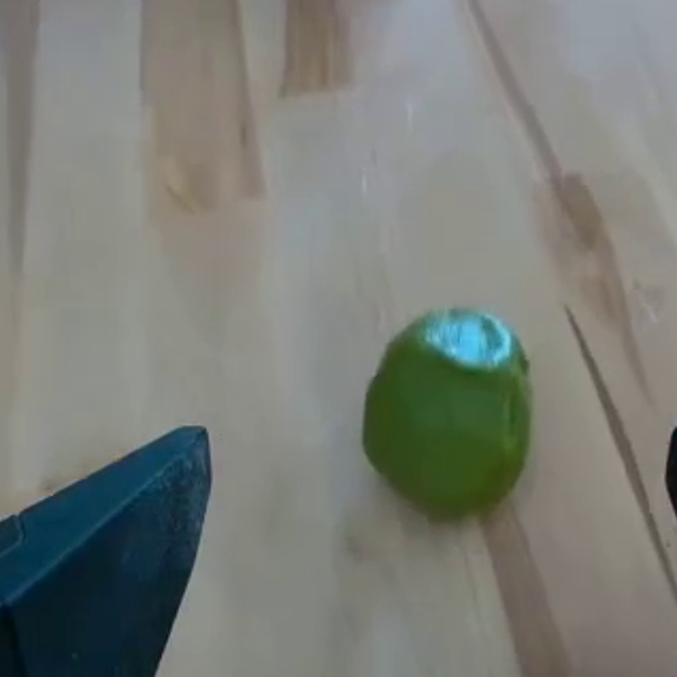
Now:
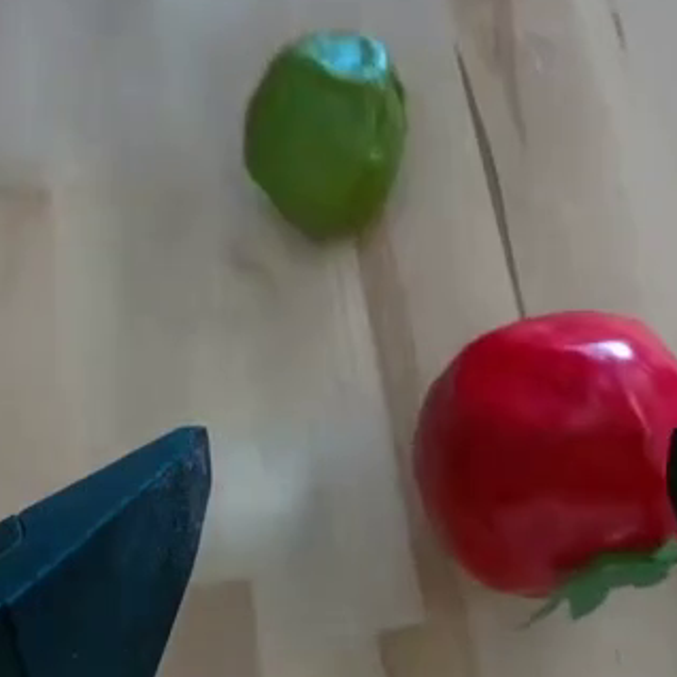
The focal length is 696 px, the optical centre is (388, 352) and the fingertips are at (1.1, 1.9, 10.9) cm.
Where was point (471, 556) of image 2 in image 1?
out of view
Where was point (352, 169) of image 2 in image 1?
[485, 458]
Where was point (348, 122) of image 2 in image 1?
[478, 412]
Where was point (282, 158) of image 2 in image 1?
[406, 447]
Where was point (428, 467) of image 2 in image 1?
out of view
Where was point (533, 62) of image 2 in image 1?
[646, 313]
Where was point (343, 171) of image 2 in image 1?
[475, 460]
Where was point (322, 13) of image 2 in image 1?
[426, 289]
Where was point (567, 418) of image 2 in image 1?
out of view
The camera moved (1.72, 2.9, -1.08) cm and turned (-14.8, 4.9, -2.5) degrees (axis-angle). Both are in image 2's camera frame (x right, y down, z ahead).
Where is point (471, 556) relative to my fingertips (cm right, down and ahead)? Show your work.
In image 1: out of view, so can't triangulate
Depth by eye ≈ 14.5 cm
Right of the camera = (x - centre x) · depth / focal length = (471 - 388) · 14.5 / 696 = 1.7 cm
Down from the camera = (y - centre y) · depth / focal length = (556 - 352) · 14.5 / 696 = 4.2 cm
Offset = (right, down, depth) - fingertips = (1.7, 4.2, 14.5) - (1.1, 1.9, 10.9) = (0.6, 2.3, 3.6) cm
Would closing now pinch that exact spot? no
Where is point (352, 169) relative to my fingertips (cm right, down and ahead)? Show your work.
In image 1: (485, 458)
Lens distortion: small
With the camera's turn undone = (485, 458) rotated by (14.8, -4.9, 2.5) degrees = (423, 280)
Shift in y = 280 - 169 = 111 px
Pixels from centre = 280 - 352 = -72 px
Depth = (focal length · move down - pixels from centre · move ahead) / shift = (696 · 2.9 - (-72) · (-1.08)) / 111 = (2018.4 - 77.76) / 111 = 1940.64 / 111 = 17.5 cm
Right of the camera = (x - centre x) · depth / focal length = (352 - 388) · 17.5 / 696 = -0.9 cm
Down from the camera = (y - centre y) · depth / focal length = (169 - 352) · 17.5 / 696 = -4.6 cm
Offset = (right, down, depth) - fingertips = (-0.9, -4.6, 17.5) - (1.1, 1.9, 10.9) = (-2.0, -6.5, 6.6) cm
Would closing now pinch that exact spot? no
